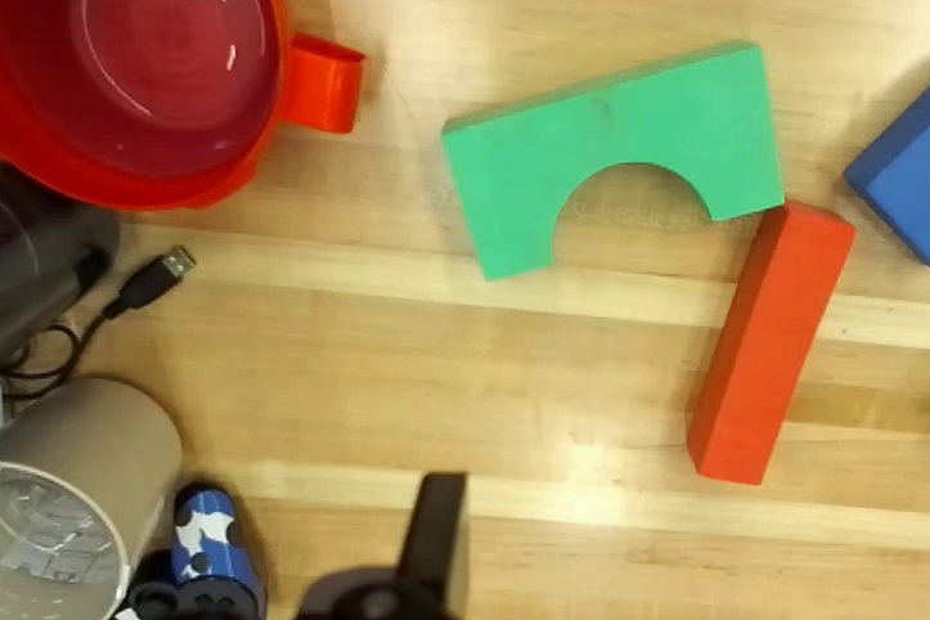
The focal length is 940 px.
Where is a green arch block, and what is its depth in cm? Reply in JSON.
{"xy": [619, 138], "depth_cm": 43.5}
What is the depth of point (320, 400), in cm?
52.1
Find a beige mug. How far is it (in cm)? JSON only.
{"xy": [41, 511], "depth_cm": 48.1}
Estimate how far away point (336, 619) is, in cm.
11.0
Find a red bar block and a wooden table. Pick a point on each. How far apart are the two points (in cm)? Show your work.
Red bar block: pixel (771, 346), depth ≈ 48.2 cm
Wooden table: pixel (310, 356), depth ≈ 51.1 cm
Difference in the image plane ≈ 24.3 cm
Depth difference = 51.1 - 48.2 = 2.9 cm
Straight-line distance = √(difference in the image plane² + depth difference²) = √(24.3² + 2.9²) = 24.5 cm
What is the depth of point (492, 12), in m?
0.445
